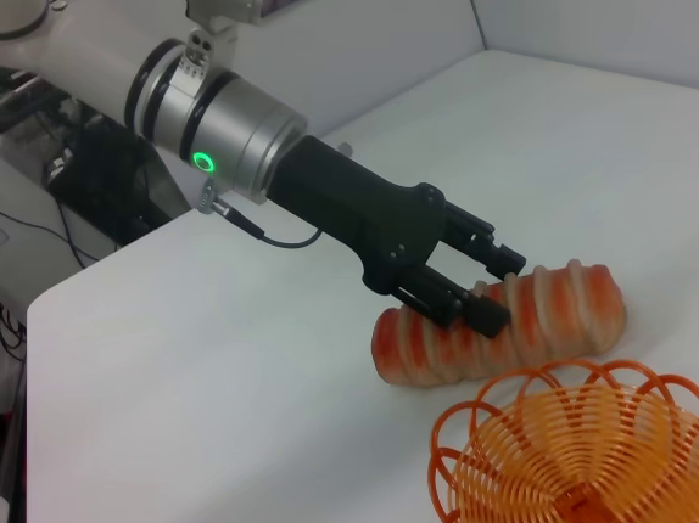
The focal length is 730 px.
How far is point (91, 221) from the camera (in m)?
1.794
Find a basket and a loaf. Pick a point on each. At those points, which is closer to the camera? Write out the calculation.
Basket: pixel (609, 482), depth ≈ 32.5 cm
Loaf: pixel (560, 304), depth ≈ 40.3 cm
Comparison: 32.5 < 40.3
Closer: basket
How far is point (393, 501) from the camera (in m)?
0.380
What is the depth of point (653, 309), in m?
0.420
